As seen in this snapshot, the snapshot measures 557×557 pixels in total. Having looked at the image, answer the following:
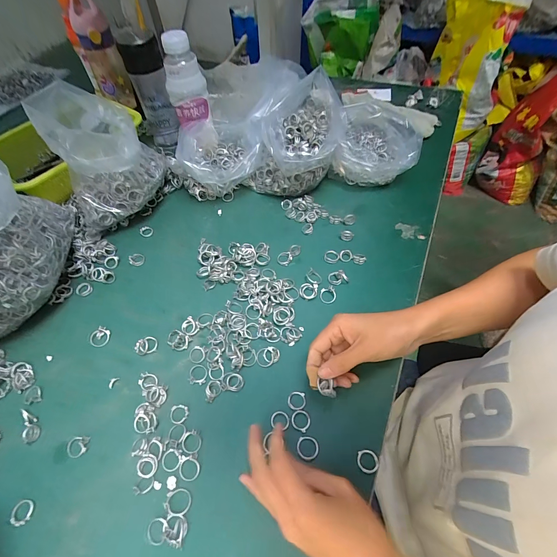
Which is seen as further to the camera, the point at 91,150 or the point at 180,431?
the point at 91,150

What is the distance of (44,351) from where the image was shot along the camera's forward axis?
0.370 metres

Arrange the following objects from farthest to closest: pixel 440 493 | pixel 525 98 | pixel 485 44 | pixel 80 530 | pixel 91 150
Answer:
pixel 525 98 → pixel 485 44 → pixel 91 150 → pixel 80 530 → pixel 440 493

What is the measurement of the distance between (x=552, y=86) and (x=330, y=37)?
37.40 inches

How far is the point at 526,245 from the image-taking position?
1429mm

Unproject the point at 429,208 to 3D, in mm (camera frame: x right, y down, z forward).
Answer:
(244, -112, 498)

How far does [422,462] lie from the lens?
269 mm

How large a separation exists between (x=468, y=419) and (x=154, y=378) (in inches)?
12.51

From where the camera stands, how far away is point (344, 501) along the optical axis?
222 millimetres

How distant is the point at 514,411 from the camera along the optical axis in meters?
0.188

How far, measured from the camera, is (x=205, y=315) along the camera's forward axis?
0.398 metres

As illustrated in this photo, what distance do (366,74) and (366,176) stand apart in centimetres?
124.7

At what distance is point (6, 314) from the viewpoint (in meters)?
0.342

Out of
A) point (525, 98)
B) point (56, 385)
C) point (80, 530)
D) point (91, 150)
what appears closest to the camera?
point (80, 530)

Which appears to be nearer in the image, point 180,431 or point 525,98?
point 180,431

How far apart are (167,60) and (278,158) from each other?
234mm

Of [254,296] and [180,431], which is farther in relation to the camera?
[254,296]

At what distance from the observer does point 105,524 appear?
267mm

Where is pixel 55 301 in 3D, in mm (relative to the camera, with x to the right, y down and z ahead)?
(-323, 35, 409)

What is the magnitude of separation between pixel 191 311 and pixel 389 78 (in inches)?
65.84

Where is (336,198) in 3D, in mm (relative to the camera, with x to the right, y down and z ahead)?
(99, -136, 524)

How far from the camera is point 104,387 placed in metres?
0.346

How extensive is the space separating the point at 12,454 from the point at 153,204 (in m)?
0.401
